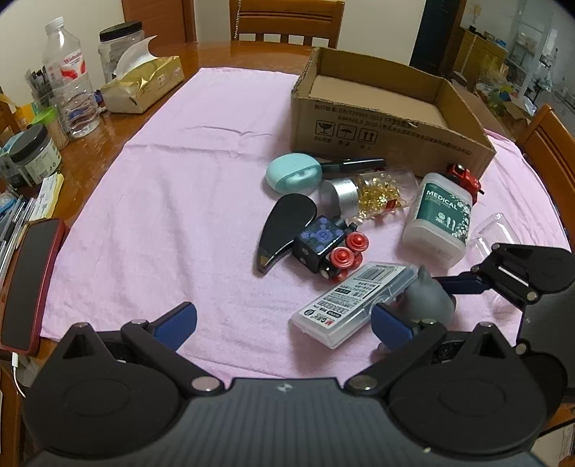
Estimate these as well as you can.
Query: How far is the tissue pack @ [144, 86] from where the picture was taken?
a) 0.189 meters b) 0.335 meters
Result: b)
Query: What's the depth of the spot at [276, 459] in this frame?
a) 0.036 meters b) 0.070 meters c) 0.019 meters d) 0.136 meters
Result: a)
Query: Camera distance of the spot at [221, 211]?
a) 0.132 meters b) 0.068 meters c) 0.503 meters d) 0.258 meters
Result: d)
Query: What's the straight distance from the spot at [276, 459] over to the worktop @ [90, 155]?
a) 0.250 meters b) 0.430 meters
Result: b)
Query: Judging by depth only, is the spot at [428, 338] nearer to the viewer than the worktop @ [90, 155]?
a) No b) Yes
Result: b)
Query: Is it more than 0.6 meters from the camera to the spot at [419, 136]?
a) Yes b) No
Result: b)
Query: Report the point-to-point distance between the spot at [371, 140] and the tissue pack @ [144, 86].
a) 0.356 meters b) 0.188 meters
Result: a)
